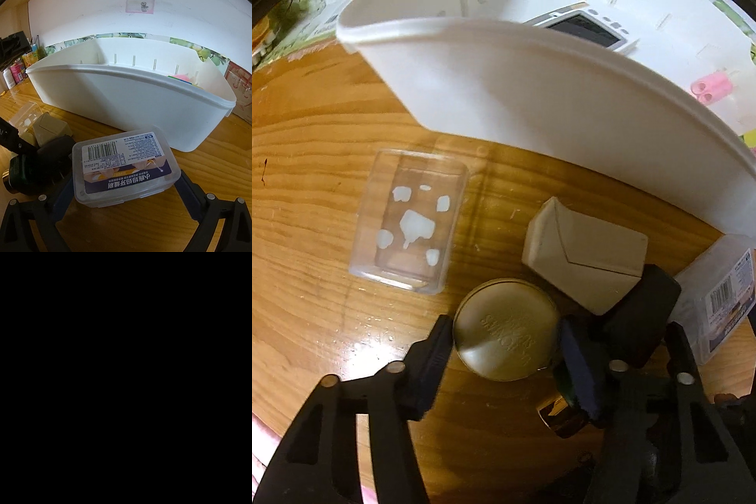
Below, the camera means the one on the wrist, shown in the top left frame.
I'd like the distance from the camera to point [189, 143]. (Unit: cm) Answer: 11.5 cm.
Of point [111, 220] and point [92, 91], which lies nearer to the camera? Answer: Point [111, 220].
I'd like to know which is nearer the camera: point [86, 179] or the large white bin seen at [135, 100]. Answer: Point [86, 179].
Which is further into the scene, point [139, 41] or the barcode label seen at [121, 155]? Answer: Point [139, 41].
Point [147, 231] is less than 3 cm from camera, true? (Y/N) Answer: N.
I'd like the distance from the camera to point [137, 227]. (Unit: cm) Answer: 8.0 cm.
